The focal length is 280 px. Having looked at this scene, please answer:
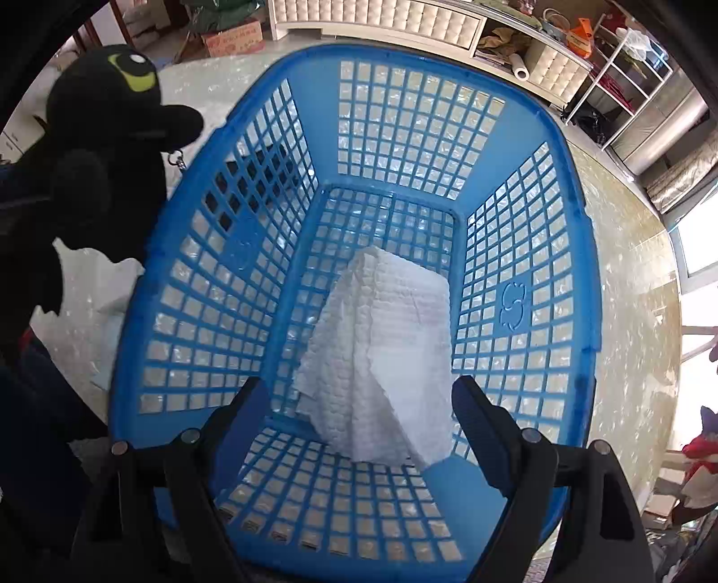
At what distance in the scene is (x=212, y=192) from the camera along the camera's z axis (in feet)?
0.314

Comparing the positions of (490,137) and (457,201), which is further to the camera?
(457,201)

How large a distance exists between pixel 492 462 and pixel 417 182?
0.693 feet

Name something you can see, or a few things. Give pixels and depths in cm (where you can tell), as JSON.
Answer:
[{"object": "white quilted cloth", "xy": [385, 354]}, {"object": "blue basket", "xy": [516, 224], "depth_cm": 15.0}]

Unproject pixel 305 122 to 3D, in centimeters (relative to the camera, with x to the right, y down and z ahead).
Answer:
(-3.9, -12.6, 15.7)

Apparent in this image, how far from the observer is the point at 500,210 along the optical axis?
172 mm

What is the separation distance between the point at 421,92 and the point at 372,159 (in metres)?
0.075

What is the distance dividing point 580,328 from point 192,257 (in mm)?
161

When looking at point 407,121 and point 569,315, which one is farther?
point 407,121

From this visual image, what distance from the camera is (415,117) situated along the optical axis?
16.0 centimetres

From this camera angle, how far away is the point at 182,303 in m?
0.095

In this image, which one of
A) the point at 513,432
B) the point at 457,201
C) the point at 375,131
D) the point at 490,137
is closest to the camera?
the point at 513,432

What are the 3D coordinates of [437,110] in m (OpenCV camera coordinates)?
(0.052, -0.134, 0.150)

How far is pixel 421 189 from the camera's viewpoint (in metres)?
0.216

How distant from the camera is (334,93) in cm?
14.6

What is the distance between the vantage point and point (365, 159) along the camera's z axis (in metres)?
0.204

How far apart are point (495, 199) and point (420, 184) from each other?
6.5 cm

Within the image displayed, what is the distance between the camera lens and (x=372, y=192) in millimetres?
215
